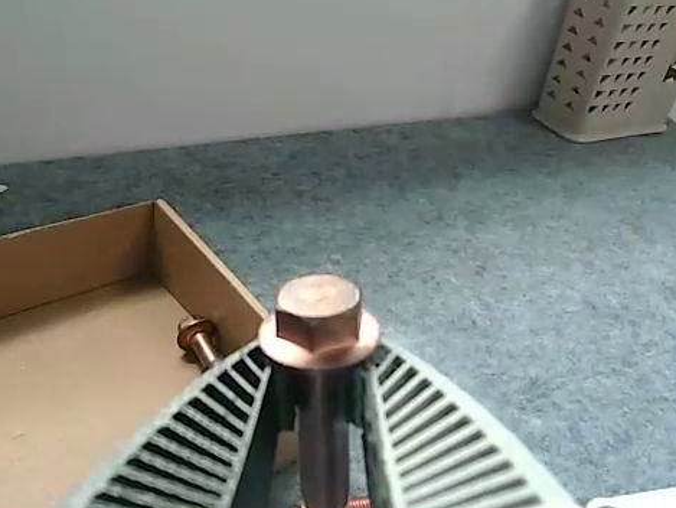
the perforated holder located at x=632, y=32 distance to camera:
567 mm
the point at x=263, y=289 distance to camera:
390 mm
the point at x=353, y=136 distance to camera:
565 mm
the point at x=42, y=390 distance to camera:
307 mm
